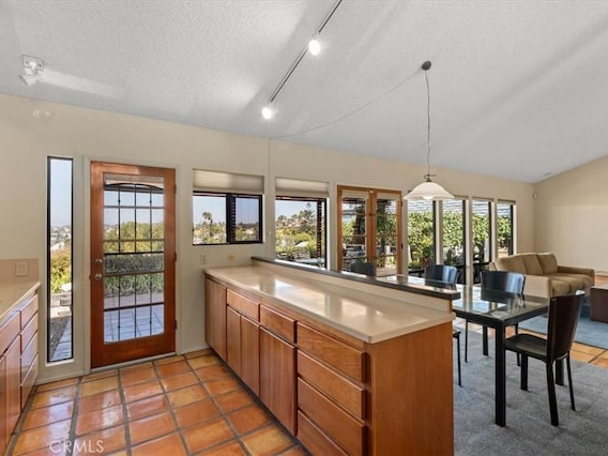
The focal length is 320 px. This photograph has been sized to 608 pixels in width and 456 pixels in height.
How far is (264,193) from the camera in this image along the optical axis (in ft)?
13.4

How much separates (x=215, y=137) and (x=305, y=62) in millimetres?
1509

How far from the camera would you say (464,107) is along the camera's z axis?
12.6ft

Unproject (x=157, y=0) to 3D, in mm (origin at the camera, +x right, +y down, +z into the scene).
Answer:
(-910, -1423, 2041)

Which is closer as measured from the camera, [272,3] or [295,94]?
[272,3]

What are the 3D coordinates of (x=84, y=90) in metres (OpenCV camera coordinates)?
(-1.90, -1.19, 2.84)

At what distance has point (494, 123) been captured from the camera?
438 centimetres

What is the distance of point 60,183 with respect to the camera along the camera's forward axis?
3.15m

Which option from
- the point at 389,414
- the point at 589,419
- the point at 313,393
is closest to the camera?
the point at 389,414

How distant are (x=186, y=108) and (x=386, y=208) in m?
3.38

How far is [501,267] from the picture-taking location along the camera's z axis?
5453 millimetres

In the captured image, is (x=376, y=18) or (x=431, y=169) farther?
(x=431, y=169)

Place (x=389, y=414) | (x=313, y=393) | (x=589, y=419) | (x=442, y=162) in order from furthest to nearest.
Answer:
1. (x=442, y=162)
2. (x=589, y=419)
3. (x=313, y=393)
4. (x=389, y=414)

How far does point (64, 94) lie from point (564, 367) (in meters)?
5.30

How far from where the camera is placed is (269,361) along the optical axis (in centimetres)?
227

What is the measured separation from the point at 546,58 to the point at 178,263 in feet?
14.2

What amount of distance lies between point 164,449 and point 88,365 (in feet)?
5.13

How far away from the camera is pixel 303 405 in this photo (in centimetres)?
191

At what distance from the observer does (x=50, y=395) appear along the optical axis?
2.77 meters

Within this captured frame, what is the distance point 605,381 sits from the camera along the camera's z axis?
2.81 metres

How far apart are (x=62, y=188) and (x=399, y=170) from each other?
456cm

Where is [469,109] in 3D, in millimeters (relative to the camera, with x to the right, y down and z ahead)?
(2029, -1448, 3898)

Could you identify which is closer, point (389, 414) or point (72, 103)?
point (389, 414)
